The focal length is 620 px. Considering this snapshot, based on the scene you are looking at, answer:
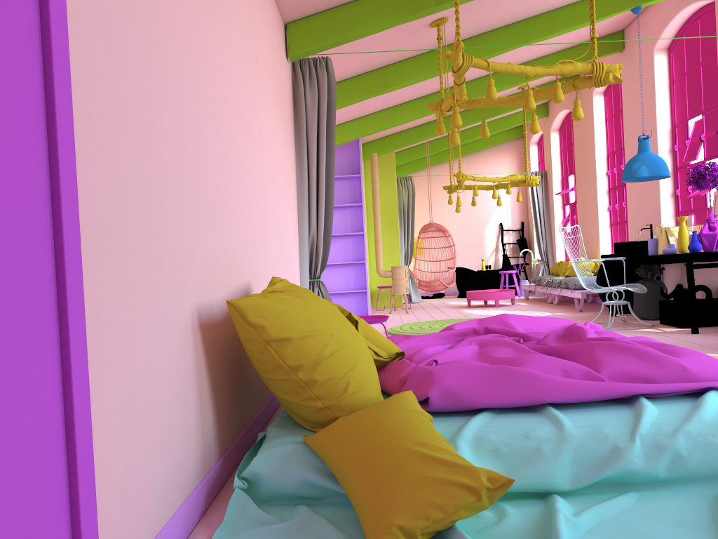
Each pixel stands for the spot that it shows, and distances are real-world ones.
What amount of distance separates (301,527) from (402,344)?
5.08 feet

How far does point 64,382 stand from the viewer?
1344 millimetres

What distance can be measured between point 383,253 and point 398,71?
213 inches

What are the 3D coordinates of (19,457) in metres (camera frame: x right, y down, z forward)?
(-0.64, 0.34, 1.17)

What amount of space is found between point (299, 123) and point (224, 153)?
2.83m

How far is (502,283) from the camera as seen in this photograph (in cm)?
1351

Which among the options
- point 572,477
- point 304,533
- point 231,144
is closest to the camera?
point 304,533

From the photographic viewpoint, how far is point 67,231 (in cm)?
136

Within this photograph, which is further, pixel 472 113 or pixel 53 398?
pixel 472 113

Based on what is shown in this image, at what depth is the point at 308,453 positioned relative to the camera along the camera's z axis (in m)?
2.29

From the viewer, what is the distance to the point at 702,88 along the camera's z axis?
7489 millimetres

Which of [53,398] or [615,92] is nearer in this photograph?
[53,398]

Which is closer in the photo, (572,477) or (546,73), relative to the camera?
(572,477)

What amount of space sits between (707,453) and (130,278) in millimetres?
2021

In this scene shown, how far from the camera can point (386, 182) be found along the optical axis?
40.3ft

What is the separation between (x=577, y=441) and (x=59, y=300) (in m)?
1.78

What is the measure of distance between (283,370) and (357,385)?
0.29 metres

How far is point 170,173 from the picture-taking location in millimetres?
2090

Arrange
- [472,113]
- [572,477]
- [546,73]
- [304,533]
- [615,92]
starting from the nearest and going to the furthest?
[304,533]
[572,477]
[546,73]
[615,92]
[472,113]

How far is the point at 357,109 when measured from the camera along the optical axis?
8758 millimetres

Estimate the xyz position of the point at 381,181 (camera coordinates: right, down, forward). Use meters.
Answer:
(0.45, -1.88, 12.28)

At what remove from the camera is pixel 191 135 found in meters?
2.36

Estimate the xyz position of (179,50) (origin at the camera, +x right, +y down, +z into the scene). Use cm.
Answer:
(-65, -82, 227)
